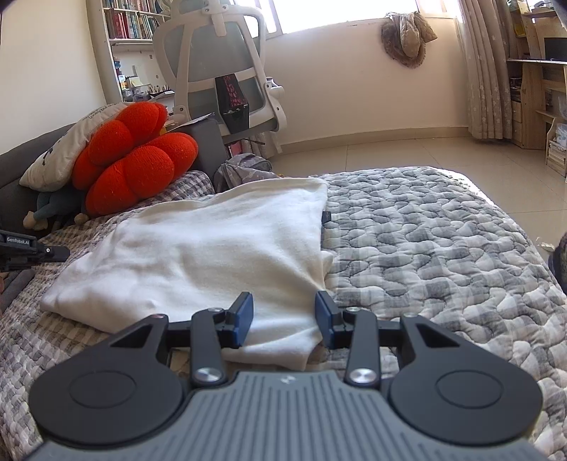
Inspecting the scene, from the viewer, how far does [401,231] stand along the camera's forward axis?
21.5cm

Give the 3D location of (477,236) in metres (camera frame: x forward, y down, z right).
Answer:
(0.180, 0.001, 0.162)

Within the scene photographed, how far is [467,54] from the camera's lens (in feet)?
4.016

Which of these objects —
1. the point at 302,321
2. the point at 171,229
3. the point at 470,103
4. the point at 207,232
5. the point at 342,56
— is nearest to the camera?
the point at 302,321

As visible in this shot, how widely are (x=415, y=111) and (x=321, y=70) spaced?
83.9cm

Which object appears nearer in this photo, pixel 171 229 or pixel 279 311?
pixel 279 311

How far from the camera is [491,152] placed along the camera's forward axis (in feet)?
4.508

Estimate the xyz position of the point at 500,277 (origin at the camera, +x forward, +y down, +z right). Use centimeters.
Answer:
(13.6, 3.0, 14.9)

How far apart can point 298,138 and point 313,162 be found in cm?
45.9

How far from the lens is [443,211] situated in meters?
0.222

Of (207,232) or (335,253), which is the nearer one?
(335,253)

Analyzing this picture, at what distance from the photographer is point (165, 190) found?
2.116 ft

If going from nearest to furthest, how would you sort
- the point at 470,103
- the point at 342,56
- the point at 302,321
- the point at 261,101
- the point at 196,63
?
the point at 302,321
the point at 196,63
the point at 261,101
the point at 470,103
the point at 342,56

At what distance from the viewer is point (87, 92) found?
1.002m

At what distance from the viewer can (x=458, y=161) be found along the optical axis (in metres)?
1.367

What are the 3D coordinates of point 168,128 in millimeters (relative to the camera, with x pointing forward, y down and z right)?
(856, -395, -435)

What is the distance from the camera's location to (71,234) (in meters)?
0.537

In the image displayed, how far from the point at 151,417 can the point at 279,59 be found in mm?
2378

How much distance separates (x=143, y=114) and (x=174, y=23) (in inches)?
19.31

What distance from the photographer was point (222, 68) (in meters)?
0.914

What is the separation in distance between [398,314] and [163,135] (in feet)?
2.338

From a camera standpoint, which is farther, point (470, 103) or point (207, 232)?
point (470, 103)

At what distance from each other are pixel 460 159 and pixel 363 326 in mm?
1773
